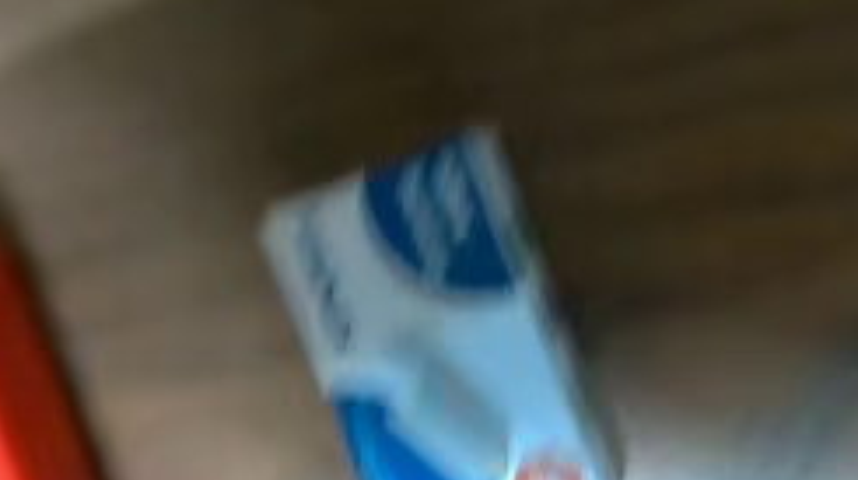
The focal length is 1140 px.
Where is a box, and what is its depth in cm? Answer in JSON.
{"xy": [397, 250], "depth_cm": 14.3}
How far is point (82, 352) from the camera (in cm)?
16.6
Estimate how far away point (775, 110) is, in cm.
15.2
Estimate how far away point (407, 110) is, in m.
0.157
